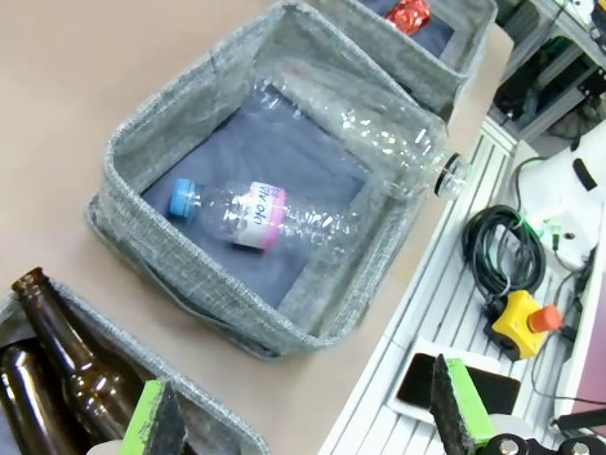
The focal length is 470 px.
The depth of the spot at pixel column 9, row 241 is 34.9 centimetres.
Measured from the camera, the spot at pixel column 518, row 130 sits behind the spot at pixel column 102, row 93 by 157.7 centimetres.
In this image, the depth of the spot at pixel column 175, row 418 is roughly 12.6 centimetres.
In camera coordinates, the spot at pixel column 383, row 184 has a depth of 50.4 centimetres.
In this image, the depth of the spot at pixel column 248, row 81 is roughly 44.5 centimetres.
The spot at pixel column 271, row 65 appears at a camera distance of 47.8 centimetres.
